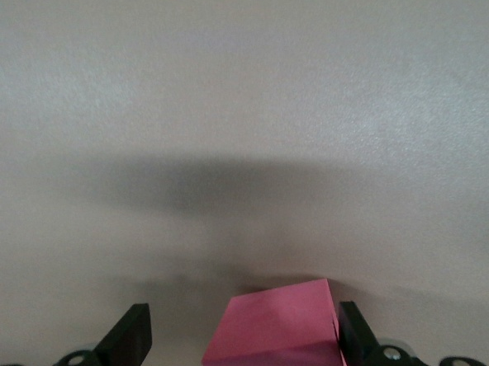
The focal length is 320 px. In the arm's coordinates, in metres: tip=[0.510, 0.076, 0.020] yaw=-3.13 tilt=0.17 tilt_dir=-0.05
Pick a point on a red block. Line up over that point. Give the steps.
Red block: at (277, 340)
Where the gripper would land: (245, 307)
Error right in the image ~ 0.019 m
Error up in the image ~ 0.000 m
Image right, in the arm's axes = (cos(yaw), sin(yaw)) = (cos(-3.13), sin(-3.13)) = (-1.000, -0.012)
Image up, in the arm's axes = (-sin(yaw), cos(yaw)) = (0.012, -1.000)
Move = error right * image right + error up * image up = 0.019 * (-1.000, -0.012) + 0.000 * (0.012, -1.000) = (-0.019, 0.000) m
New position = tip + move = (0.510, 0.076) + (-0.019, 0.000) = (0.491, 0.076) m
Distance to move = sqrt((-0.019)**2 + 0.000**2) = 0.019 m
Already lined up (within 0.02 m)? 0.019 < 0.02, so yes
